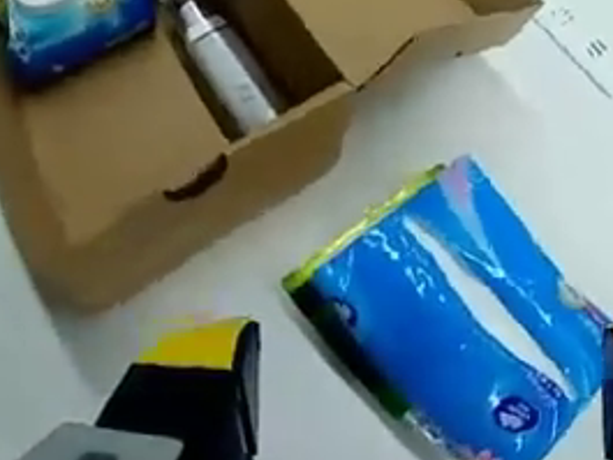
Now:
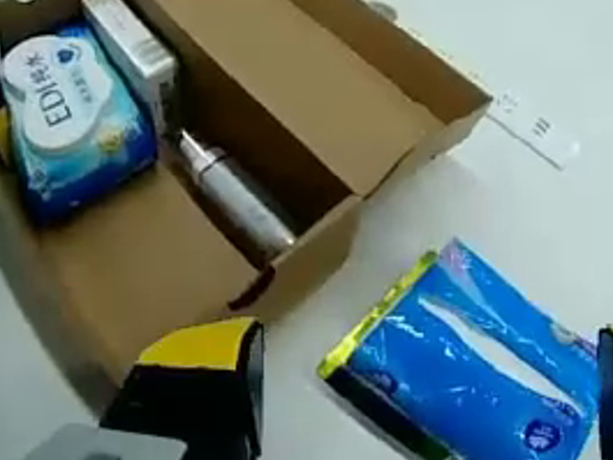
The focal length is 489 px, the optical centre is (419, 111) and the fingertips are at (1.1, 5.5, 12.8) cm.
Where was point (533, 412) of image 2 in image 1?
[512, 383]
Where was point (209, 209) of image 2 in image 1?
[198, 82]
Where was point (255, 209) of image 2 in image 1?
[245, 87]
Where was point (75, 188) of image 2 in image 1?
[58, 50]
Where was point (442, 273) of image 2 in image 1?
[440, 194]
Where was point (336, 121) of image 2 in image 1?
out of view
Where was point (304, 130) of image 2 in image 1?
[303, 4]
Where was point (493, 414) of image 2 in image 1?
[465, 375]
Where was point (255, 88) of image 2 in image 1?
out of view
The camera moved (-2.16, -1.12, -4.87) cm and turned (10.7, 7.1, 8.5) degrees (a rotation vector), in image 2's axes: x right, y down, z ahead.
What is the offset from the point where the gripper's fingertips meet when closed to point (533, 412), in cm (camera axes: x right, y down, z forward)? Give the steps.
Match in image 1: (512, 383)
Lens distortion: too large to triangulate
Depth by eye ≈ 21.2 cm
Right of the camera ≈ 5.8 cm
Down from the camera ≈ 15.5 cm
From the fingertips = (right, down, depth) − fingertips = (5.8, 15.5, 21.2) − (1.1, 5.5, 12.8) = (4.7, 10.0, 8.4) cm
Between the fingers? no
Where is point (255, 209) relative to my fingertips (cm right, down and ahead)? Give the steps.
Match in image 1: (245, 87)
Lens distortion: small
Corrected for the turn = (245, 87) rotated by (-10.7, -7.1, -8.5) degrees = (176, 212)
Parallax in x = 176 − 255 = -79 px
Pixels from centre = 176 − 419 = -243 px
Depth = (focal length × move right − pixels from centre × move ahead) / parallax = (489 × (-2.16) − (-243) × (-4.87)) / (-79) = (-1056.24 − 1183.41) / (-79) = -2239.65 / (-79) = 28.4 cm
Right of the camera ≈ -10.1 cm
Down from the camera ≈ 6.0 cm
From the fingertips = (right, down, depth) − fingertips = (-10.1, 6.0, 28.4) − (1.1, 5.5, 12.8) = (-11.2, 0.5, 15.6) cm
Between the fingers? no
